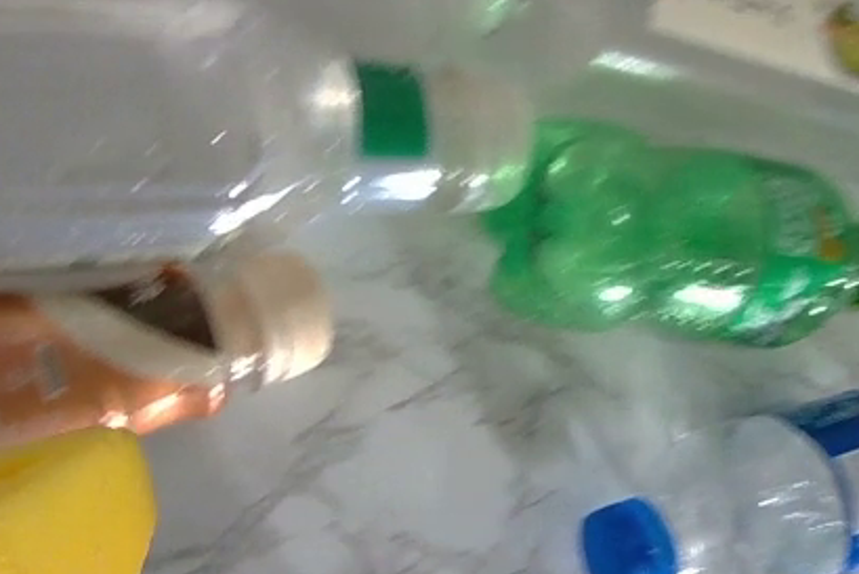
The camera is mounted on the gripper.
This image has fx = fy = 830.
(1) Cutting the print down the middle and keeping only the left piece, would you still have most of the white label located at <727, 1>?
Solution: No
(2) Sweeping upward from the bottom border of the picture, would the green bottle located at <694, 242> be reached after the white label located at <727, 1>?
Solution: No
